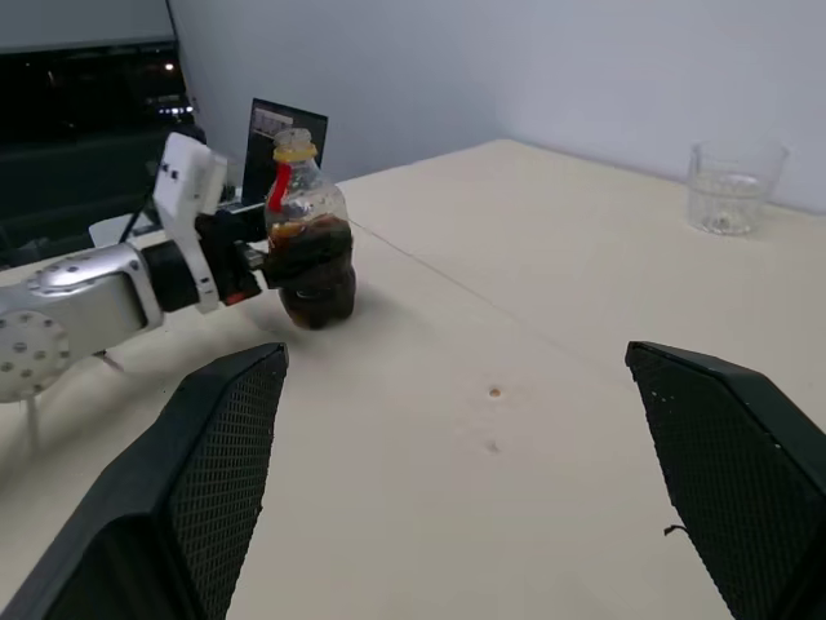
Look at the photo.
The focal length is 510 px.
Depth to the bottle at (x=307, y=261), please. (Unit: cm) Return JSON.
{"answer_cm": 36.8}

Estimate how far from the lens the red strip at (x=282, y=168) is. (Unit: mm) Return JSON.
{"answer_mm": 357}

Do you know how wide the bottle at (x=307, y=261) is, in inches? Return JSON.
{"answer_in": 2.4}

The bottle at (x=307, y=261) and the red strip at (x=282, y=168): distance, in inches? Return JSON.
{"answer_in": 2.7}

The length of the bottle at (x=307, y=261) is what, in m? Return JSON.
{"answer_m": 0.146}

